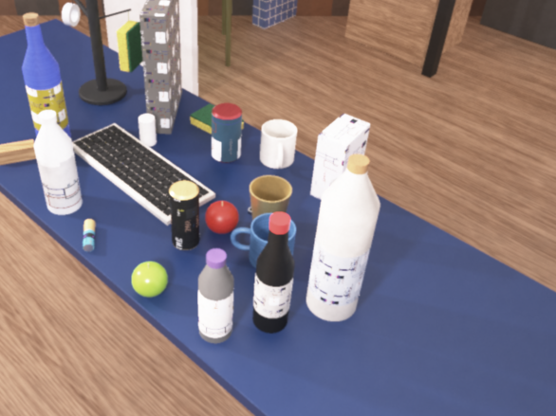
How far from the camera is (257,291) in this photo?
3.224ft

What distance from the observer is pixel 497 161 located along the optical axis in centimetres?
270.2

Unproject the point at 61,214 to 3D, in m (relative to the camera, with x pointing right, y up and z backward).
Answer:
(-0.437, -0.014, -1.210)

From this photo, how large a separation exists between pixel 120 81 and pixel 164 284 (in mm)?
751

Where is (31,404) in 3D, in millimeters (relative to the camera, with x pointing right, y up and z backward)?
(-678, -542, -1657)

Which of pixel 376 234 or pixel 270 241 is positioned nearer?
pixel 270 241

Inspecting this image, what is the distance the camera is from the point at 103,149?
1364 millimetres

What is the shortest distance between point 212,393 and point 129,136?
78.1 cm

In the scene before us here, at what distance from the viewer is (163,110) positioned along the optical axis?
140.8 centimetres

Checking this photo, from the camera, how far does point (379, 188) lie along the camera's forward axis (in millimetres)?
2502

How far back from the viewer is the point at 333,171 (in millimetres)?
1245

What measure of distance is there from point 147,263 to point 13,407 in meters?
0.90

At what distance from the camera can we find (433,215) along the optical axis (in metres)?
2.40

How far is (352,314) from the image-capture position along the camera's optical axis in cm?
107.4

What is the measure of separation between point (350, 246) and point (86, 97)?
0.90m

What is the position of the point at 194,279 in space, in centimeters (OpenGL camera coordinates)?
(-15.3, -12.9, -110.8)

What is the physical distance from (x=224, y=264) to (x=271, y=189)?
1.062 feet

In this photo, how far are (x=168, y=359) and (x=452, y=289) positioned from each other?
38.23 inches

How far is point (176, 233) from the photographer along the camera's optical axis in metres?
1.13
